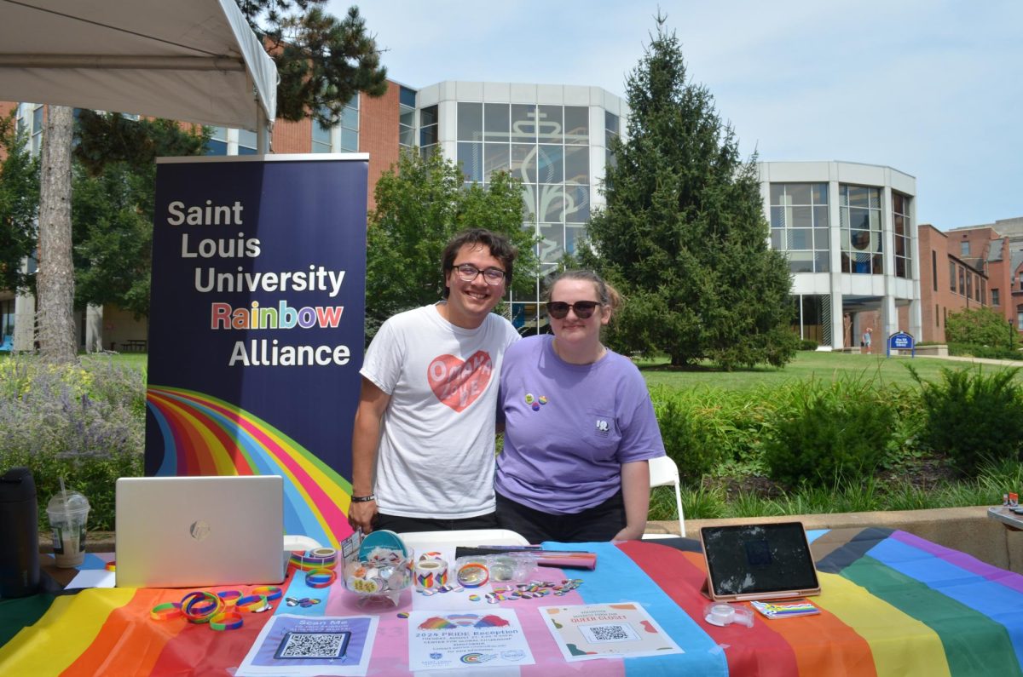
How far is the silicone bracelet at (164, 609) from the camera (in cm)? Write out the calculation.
Endpoints: (150, 613), (181, 608)
Actual span ≈ 7.6 cm
Apparent span = √((181 - 150)² + (613 - 608)²) = 31 px
Focal length ≈ 690 px
Distance from the camera = focal length × actual span / apparent span = 690 × 7.6 / 31 = 169.2 cm
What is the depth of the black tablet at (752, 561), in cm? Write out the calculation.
Endpoints: (705, 561), (813, 561)
Actual span ≈ 29.5 cm
Apparent span = 813 - 705 = 108 px
Distance from the camera = focal length × actual span / apparent span = 690 × 29.5 / 108 = 188.5 cm
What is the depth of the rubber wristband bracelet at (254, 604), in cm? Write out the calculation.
Endpoints: (236, 604), (271, 604)
Actual span ≈ 8.9 cm
Apparent span = 271 - 236 = 35 px
Distance from the camera = focal length × actual span / apparent span = 690 × 8.9 / 35 = 175.5 cm
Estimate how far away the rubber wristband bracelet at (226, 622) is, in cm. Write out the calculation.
Endpoints: (208, 622), (243, 618)
Actual span ≈ 8.2 cm
Apparent span = √((243 - 208)² + (622 - 618)²) = 35 px
Distance from the camera = focal length × actual span / apparent span = 690 × 8.2 / 35 = 161.7 cm
